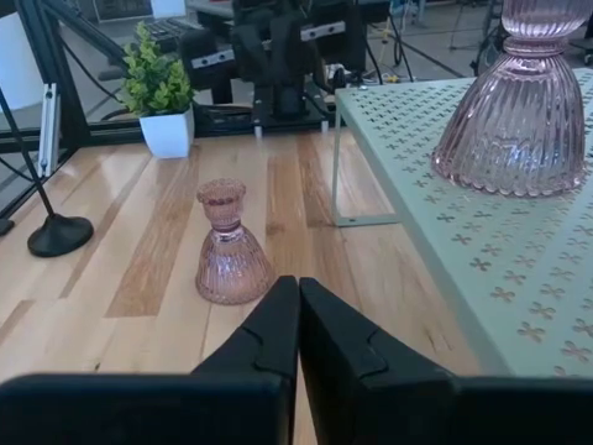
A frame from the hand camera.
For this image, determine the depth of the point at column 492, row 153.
7.7 inches

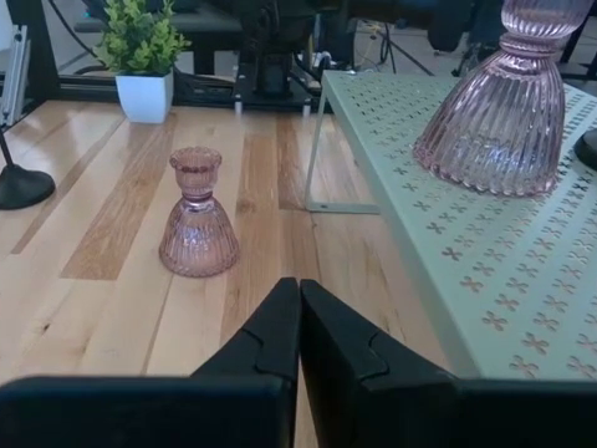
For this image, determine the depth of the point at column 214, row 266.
12.7 inches

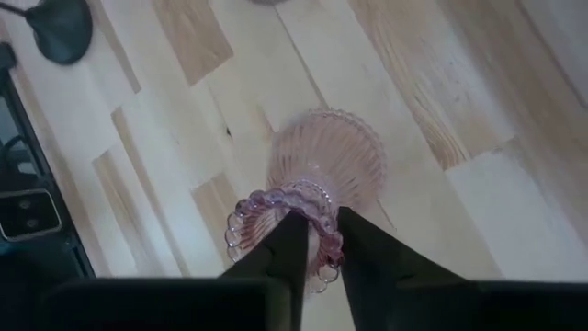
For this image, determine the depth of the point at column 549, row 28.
6.4 inches

